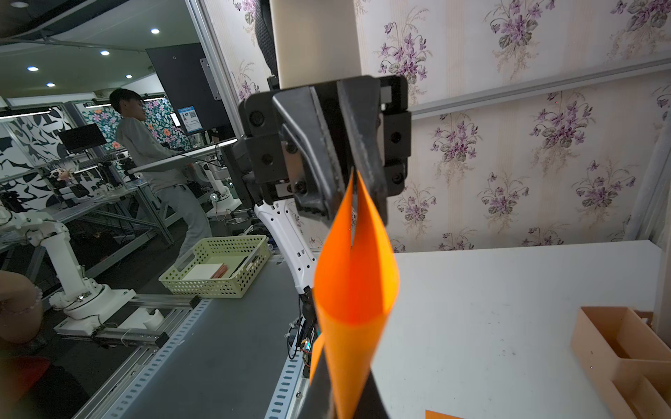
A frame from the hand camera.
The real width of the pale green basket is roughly 31.7 cm.
